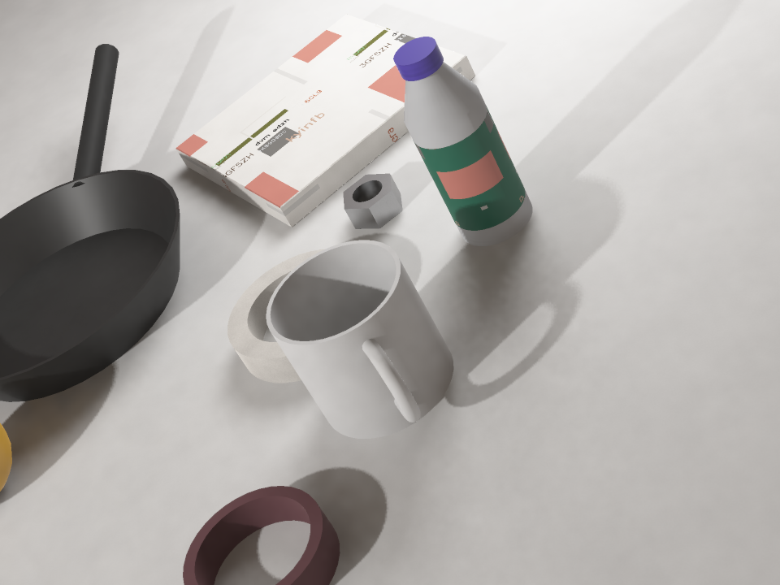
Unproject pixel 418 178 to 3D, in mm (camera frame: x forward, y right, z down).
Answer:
(1143, 21, -86)

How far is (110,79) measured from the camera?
4.430 feet

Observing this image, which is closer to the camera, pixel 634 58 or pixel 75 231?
pixel 634 58

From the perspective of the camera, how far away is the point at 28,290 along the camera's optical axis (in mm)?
1251

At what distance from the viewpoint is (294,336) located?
0.967m

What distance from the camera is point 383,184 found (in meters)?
1.119

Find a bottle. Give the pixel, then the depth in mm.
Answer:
(461,146), 993 mm

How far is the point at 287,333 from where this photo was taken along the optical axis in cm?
95.8

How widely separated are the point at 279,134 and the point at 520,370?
0.382 metres

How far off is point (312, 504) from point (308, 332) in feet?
0.436

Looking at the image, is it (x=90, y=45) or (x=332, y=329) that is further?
(x=90, y=45)

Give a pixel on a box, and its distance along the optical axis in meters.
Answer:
[310, 121], 1.228 meters

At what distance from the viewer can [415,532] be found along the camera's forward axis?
0.876 metres

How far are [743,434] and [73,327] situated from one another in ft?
1.860

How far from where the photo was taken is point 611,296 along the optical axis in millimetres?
956

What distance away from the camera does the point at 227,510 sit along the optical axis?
3.019 ft

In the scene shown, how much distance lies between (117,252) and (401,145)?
25.2 cm

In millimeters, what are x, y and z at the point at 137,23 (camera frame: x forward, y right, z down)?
(1566, -261, -279)
